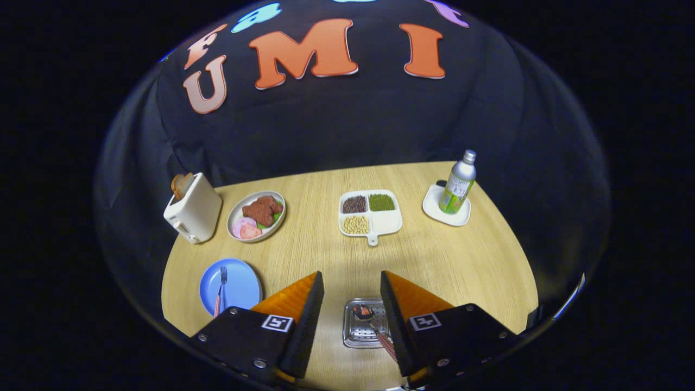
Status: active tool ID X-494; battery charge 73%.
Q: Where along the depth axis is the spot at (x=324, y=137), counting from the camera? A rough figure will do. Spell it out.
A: Six hundred thirty-four millimetres
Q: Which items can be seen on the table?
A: The table holds a white toaster with bread, a bowl of food, a white divided dish, a bottle on a white dish, a blue plate with a fork, and a metallic tray with a dark item on it.
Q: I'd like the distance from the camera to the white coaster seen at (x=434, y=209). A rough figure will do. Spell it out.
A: Four hundred forty-five millimetres
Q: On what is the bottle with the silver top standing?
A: The bottle is standing on a small white dish or coaster on the table.
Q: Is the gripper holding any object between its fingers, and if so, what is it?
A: Nothing appears to be held.
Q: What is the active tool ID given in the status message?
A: X-494
